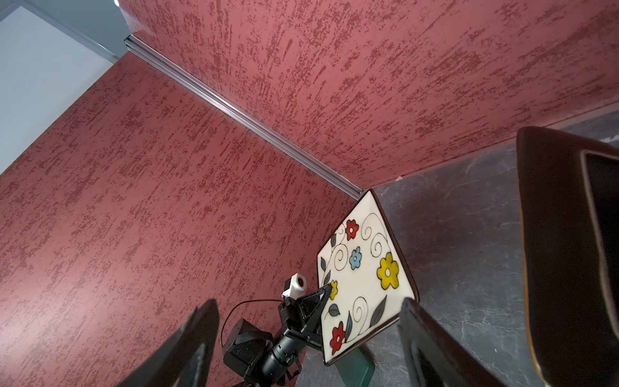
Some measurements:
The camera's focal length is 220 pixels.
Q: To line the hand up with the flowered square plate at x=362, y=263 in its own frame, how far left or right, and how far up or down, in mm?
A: Right: 97 mm, down: 179 mm.
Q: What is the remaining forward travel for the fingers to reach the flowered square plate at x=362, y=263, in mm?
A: Approx. 206 mm.
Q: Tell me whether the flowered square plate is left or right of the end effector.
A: Right.
